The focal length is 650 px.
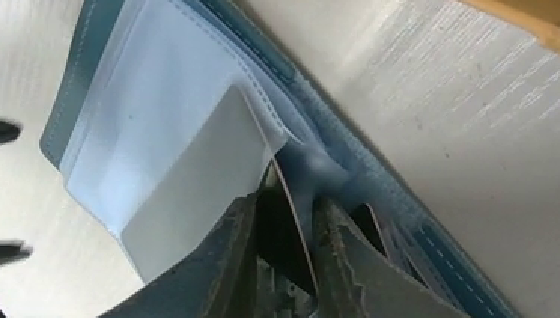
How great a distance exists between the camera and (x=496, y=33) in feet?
0.373

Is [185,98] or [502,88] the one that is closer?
[502,88]

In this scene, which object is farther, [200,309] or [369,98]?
[369,98]

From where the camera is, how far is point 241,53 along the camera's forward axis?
143 mm

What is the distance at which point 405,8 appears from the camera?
0.123m

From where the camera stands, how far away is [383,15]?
127 mm

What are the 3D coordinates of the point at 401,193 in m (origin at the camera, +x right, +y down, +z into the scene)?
(0.026, 0.007, 0.138)

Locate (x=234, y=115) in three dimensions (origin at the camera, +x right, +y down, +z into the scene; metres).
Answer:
(-0.011, -0.010, 0.151)

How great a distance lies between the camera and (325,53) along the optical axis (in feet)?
0.454

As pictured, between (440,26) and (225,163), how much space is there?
0.209ft

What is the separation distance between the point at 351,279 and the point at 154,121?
3.70 inches

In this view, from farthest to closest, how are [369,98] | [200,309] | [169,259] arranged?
[169,259] → [369,98] → [200,309]

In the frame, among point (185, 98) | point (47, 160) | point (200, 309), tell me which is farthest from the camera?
point (47, 160)

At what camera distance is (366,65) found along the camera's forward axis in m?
0.133

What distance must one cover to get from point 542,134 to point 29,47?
0.540 feet

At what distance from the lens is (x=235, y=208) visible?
0.135 m

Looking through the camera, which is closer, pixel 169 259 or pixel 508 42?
pixel 508 42

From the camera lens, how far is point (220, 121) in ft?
0.510

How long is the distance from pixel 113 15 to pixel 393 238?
0.092m

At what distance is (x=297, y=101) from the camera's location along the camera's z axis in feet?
0.466

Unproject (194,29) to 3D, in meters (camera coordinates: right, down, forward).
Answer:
(-0.019, -0.030, 0.148)

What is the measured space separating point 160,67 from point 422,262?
0.078 m

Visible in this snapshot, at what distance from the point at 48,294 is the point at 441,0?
22.1 cm
